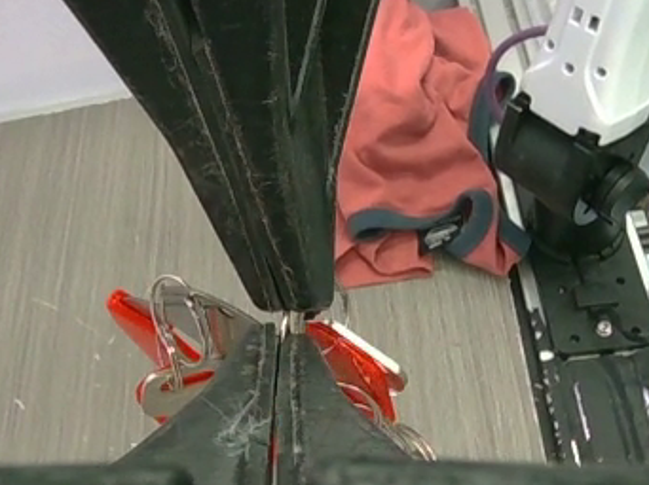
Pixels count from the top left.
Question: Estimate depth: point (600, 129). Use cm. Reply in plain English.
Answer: The camera is separated from point (600, 129) by 42.3 centimetres.

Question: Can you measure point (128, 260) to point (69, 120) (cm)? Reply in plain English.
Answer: From point (128, 260) to point (69, 120) it is 20.7 centimetres.

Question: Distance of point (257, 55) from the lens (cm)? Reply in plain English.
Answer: The distance from the camera to point (257, 55) is 10.8 centimetres.

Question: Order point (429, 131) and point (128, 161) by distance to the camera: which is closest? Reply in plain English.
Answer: Of point (429, 131) and point (128, 161), the one in front from the camera's view is point (429, 131).

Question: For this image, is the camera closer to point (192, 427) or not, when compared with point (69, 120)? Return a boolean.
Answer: true

